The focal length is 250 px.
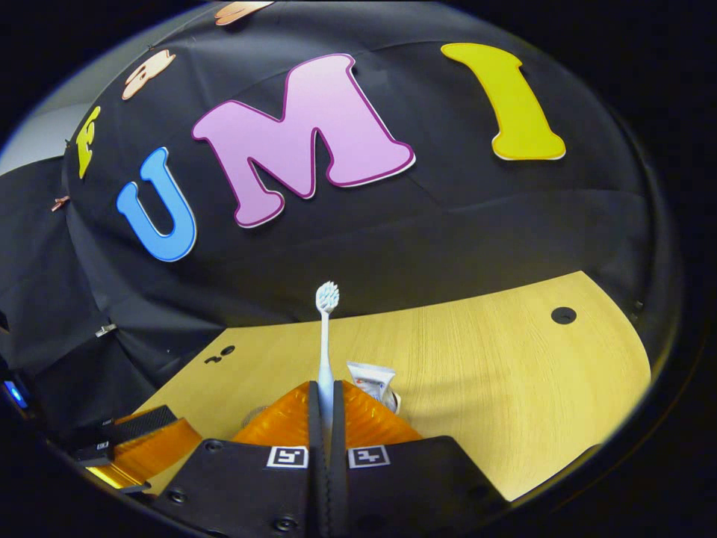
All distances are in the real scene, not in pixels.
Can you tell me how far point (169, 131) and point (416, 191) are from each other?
1.828 feet

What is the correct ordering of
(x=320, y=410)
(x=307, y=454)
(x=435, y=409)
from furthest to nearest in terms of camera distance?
(x=435, y=409)
(x=320, y=410)
(x=307, y=454)

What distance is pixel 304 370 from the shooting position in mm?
446

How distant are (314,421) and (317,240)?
412 millimetres

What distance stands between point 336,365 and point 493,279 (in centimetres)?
38.1

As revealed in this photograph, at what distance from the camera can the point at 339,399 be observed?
0.110 metres

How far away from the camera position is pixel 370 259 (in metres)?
0.478

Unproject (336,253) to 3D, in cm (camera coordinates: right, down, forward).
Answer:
(-4.4, -3.5, 48.0)

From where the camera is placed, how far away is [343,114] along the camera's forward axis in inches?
12.81

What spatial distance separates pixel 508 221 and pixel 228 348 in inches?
31.75

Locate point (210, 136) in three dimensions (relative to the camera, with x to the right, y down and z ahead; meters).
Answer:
(-0.281, -0.311, 0.344)

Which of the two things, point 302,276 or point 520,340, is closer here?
point 520,340

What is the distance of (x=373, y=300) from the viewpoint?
54.3 centimetres

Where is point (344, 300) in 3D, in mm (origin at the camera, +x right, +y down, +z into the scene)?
(-31, 84, 557)

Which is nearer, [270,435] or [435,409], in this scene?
[270,435]

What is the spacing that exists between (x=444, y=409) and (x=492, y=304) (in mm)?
272

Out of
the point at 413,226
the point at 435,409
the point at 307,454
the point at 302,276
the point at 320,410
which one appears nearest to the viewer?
the point at 307,454

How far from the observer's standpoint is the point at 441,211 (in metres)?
0.401

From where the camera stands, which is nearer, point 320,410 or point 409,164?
point 320,410

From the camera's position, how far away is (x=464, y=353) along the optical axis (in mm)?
351

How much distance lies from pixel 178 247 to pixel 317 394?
0.608 m

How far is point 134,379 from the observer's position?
0.503 m

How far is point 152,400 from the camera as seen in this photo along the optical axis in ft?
1.275
